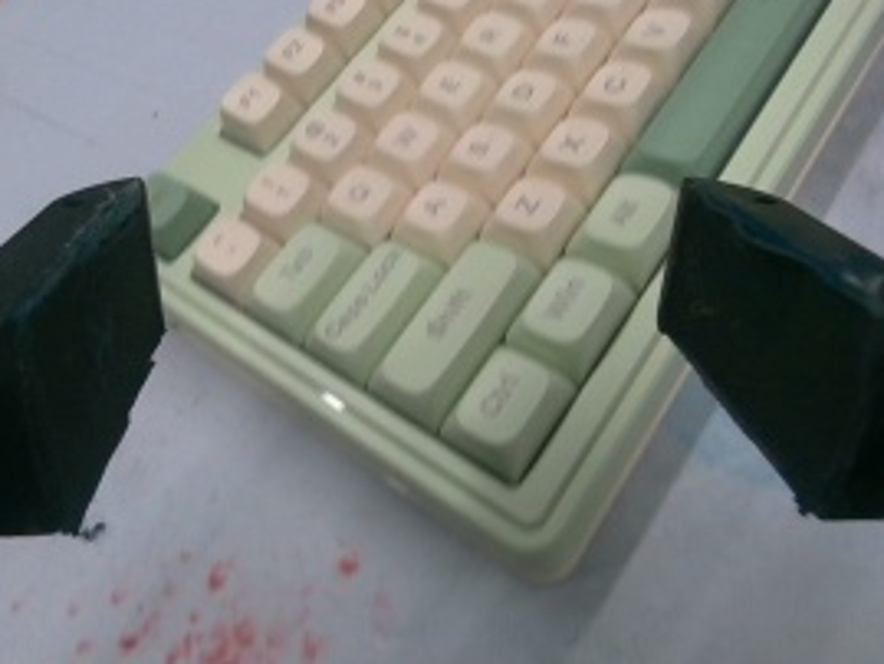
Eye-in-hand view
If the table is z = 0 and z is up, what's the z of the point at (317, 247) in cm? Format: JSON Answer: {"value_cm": 3.2}
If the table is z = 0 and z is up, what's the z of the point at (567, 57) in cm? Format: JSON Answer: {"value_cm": 3.1}
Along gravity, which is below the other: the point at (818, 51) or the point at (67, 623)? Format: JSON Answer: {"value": "point at (67, 623)"}
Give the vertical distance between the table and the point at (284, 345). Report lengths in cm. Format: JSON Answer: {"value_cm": 2.5}
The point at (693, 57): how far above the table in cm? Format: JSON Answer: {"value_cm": 2.4}
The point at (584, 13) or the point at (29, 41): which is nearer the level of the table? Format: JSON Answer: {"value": "point at (29, 41)"}
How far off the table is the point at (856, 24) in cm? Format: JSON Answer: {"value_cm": 2.0}
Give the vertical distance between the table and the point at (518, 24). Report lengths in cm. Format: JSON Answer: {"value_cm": 3.1}
